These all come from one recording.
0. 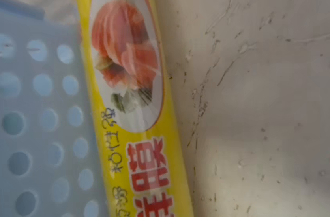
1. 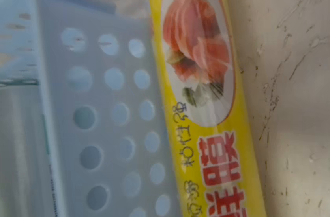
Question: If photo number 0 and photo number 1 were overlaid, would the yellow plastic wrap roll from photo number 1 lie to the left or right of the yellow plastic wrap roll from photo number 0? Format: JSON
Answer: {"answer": "right"}

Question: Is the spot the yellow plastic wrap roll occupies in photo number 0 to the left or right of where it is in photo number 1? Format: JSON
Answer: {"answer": "left"}

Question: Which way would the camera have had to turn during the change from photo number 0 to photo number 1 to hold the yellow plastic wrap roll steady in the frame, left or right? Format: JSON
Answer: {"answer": "right"}

